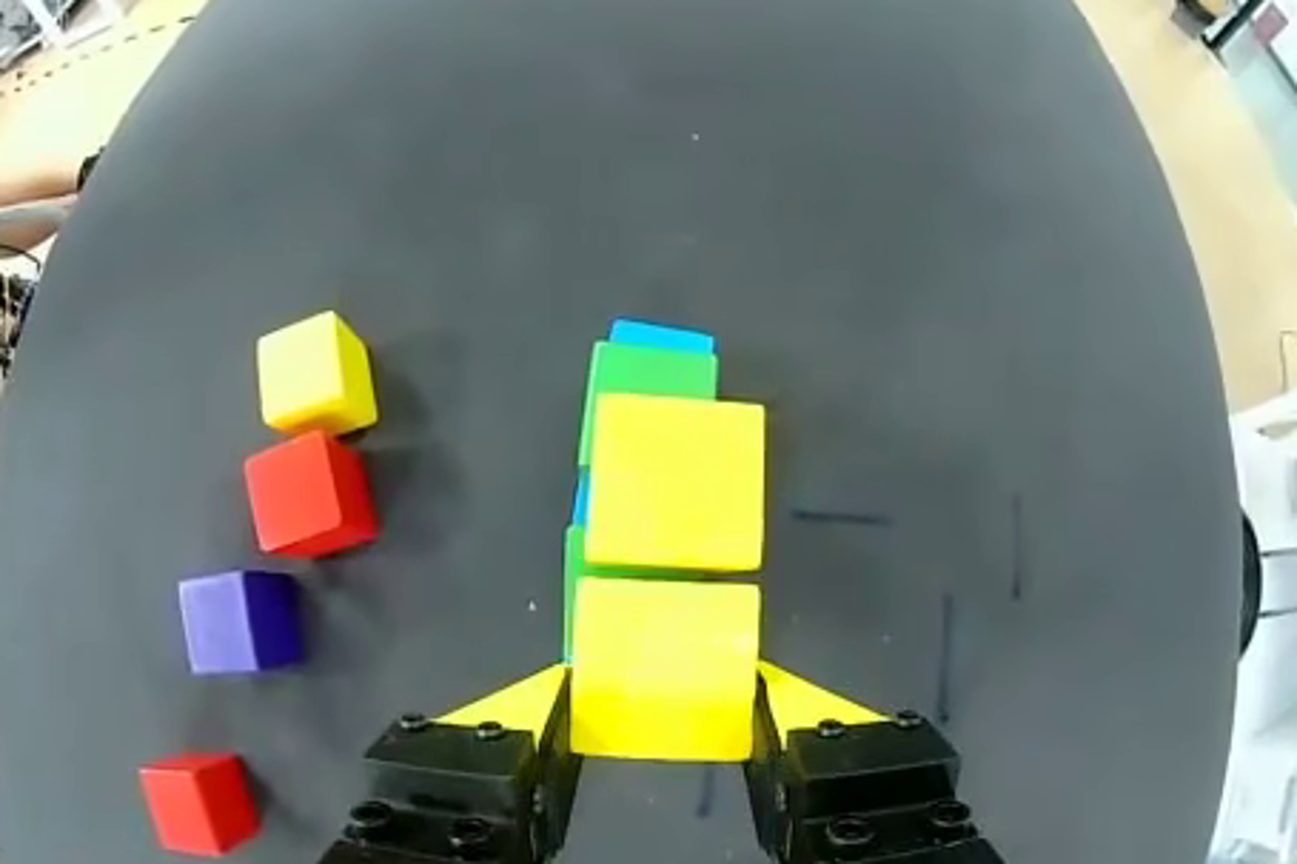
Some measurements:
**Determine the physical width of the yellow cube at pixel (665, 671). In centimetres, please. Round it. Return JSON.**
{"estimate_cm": 3}

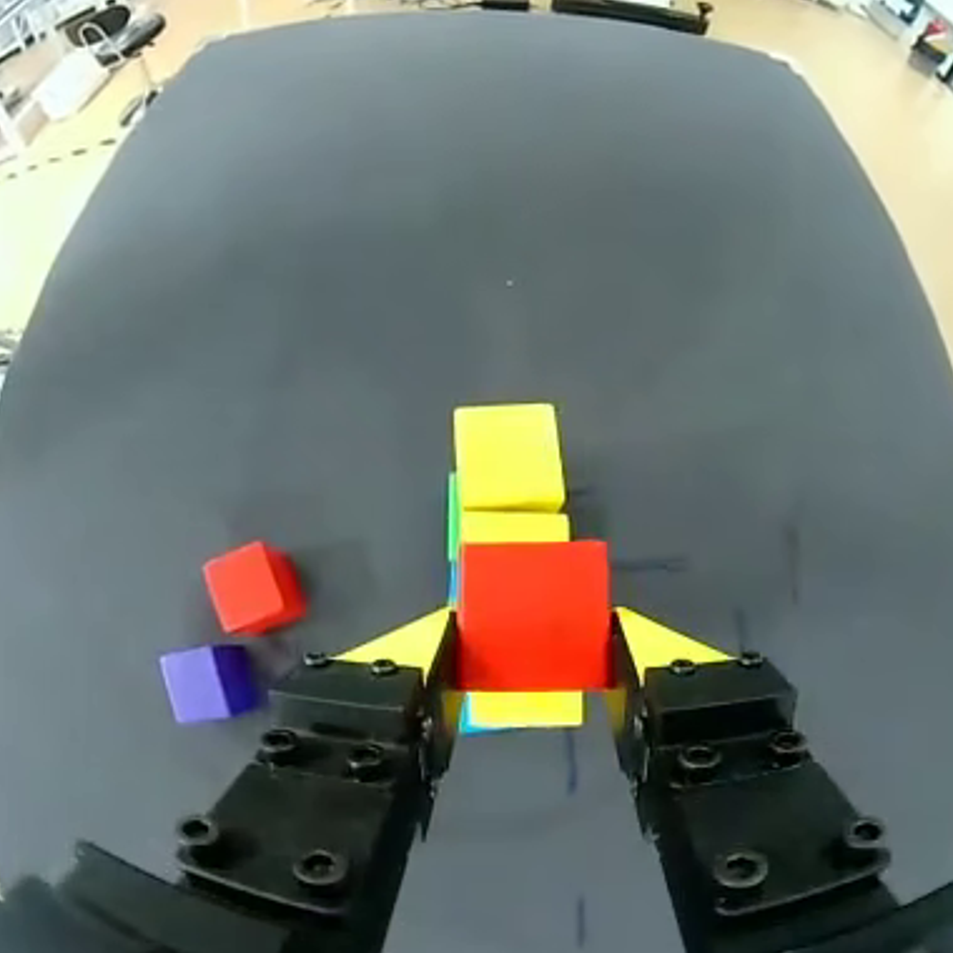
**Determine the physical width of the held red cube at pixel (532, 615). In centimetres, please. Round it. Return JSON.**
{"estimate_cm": 3}

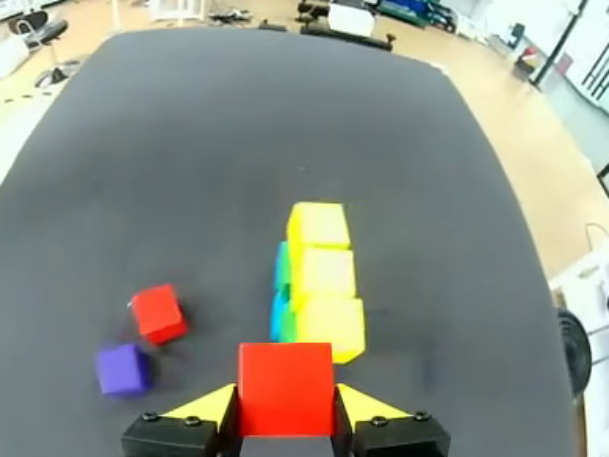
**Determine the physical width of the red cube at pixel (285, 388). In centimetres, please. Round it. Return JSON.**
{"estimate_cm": 3}

